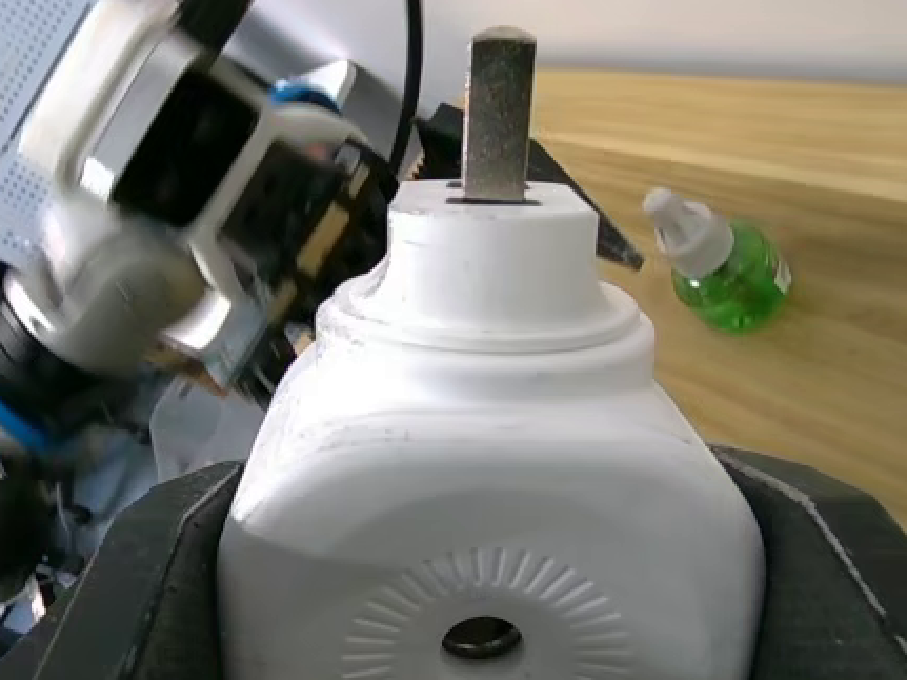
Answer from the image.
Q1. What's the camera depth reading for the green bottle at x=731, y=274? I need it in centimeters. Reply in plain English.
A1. The green bottle at x=731, y=274 sits about 35.7 centimeters away.

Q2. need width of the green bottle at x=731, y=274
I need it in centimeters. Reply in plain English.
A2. 4.1 centimeters or so.

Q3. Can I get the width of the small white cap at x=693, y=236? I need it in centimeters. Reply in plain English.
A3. 2.7 centimeters, roughly.

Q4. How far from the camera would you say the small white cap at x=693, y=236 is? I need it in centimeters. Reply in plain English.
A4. Approximately 34.6 centimeters.

